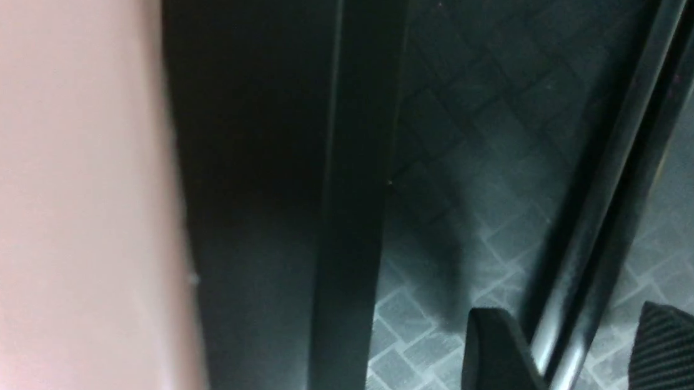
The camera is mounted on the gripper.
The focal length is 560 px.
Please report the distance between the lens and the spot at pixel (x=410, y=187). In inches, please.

4.7 inches

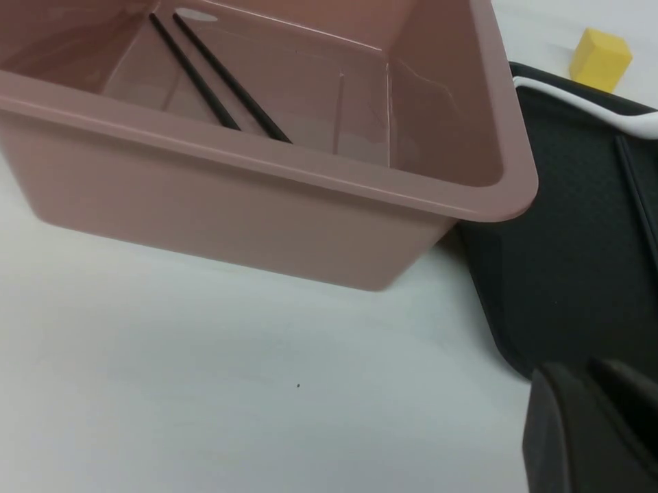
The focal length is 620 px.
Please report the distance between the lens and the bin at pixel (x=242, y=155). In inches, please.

8.0 inches

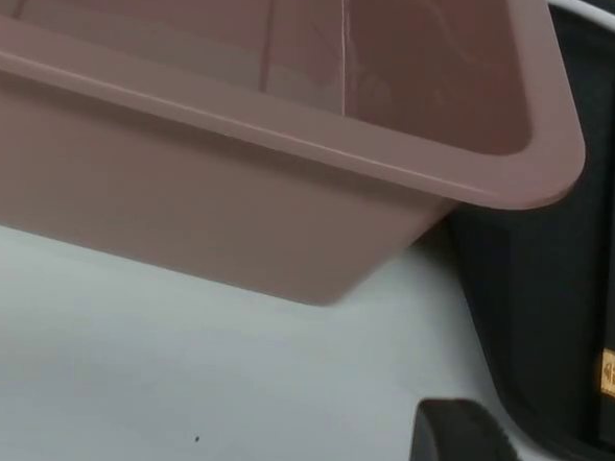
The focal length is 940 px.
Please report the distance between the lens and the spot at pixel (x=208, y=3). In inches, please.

16.0 inches

